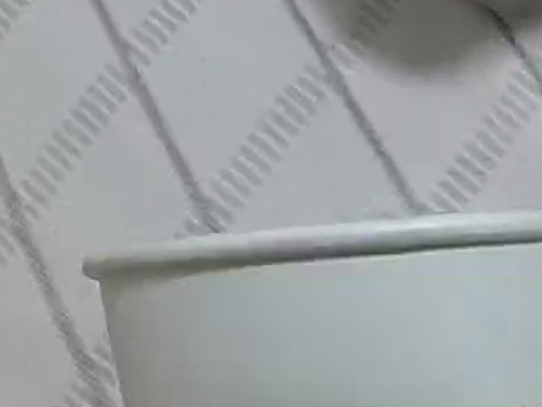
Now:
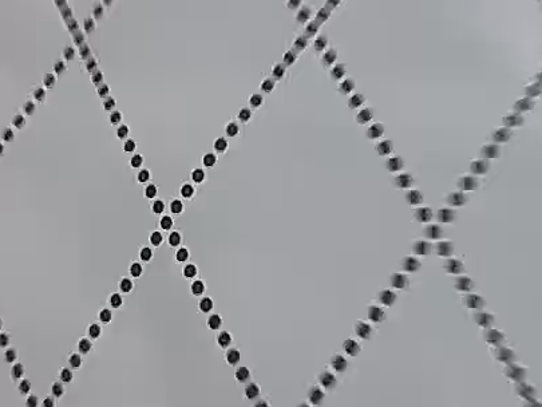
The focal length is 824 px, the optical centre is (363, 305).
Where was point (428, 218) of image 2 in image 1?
out of view
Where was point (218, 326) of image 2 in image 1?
out of view
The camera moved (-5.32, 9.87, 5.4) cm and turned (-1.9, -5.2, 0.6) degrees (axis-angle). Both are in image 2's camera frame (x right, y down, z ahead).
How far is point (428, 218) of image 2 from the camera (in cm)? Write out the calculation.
In image 1: out of view, so can't triangulate
Depth ≈ 21.7 cm
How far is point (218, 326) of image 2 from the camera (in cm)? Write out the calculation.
In image 1: out of view, so can't triangulate
Depth ≈ 22.1 cm
